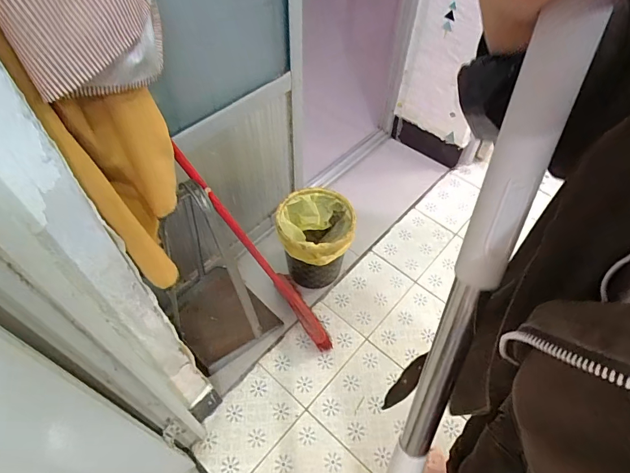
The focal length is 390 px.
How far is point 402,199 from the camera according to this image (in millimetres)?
1864

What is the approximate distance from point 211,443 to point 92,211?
0.899 m

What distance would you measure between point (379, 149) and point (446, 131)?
33.2 centimetres

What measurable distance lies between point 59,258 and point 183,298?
34.63 inches

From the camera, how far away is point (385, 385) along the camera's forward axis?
49.22 inches

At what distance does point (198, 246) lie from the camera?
1297mm

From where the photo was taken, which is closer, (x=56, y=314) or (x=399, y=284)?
(x=56, y=314)

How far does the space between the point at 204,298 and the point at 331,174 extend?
0.827 m

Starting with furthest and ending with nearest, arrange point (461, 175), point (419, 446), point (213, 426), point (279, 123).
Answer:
point (461, 175)
point (279, 123)
point (213, 426)
point (419, 446)

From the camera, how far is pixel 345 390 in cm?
123.9

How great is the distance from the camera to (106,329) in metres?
0.592

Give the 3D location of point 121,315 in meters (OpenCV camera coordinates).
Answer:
(-0.314, 0.128, 0.641)

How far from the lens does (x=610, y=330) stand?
15.2 cm

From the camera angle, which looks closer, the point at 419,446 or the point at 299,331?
the point at 419,446

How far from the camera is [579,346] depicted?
15.8 centimetres

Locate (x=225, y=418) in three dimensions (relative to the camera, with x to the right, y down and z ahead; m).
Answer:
(-0.269, 0.546, 1.182)

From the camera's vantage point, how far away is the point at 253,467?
3.632 ft

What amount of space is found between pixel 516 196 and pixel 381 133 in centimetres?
191.5

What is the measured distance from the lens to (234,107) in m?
1.069

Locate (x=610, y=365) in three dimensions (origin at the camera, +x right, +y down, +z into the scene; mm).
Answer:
(109, 48, 146)

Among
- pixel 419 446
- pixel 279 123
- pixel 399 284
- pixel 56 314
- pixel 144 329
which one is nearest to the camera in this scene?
pixel 419 446

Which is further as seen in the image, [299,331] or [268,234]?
[268,234]

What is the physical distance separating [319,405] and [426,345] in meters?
0.411
